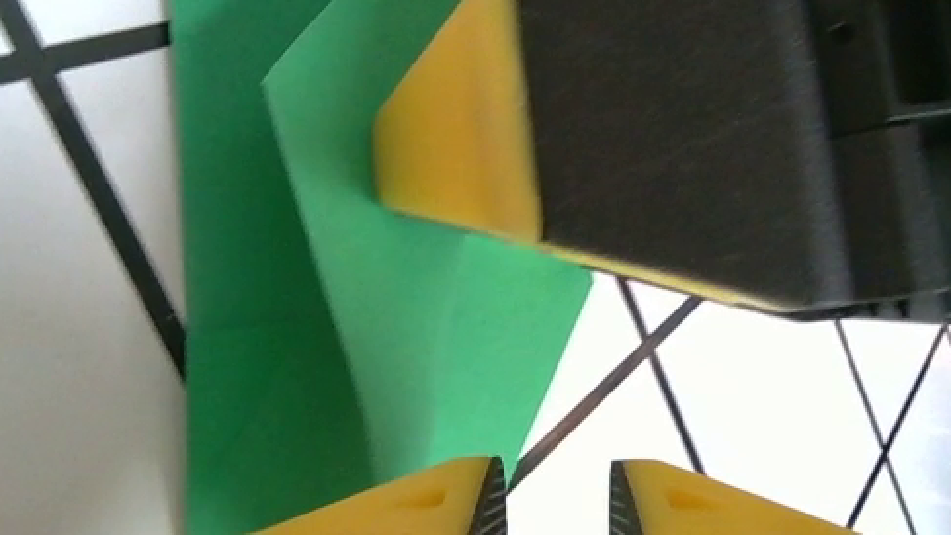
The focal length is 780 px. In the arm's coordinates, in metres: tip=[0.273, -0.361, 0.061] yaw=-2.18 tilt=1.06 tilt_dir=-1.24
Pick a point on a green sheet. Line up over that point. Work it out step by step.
Green sheet: at (370, 344)
Going straight down, the gripper lands at: (332, 483)
Error right in the image: about 0.000 m
Error up in the image: about 0.022 m
Image right, in the arm's axes = (cos(yaw), sin(yaw)) = (cos(-2.18), sin(-2.18)) = (-0.572, -0.820)
Image up, in the arm's axes = (-sin(yaw), cos(yaw)) = (0.820, -0.572)
Move = error right * image right + error up * image up = 0.000 * (-0.572, -0.820) + 0.022 * (0.820, -0.572) = (0.018, -0.013) m
Target = tip + move = (0.273, -0.361) + (0.018, -0.013) = (0.291, -0.374) m
Length of the move = sqrt(0.018^2 + (-0.013)^2) = 0.022 m
Lined up to begin with (within 0.02 m)? 0.022 >= 0.02, so no
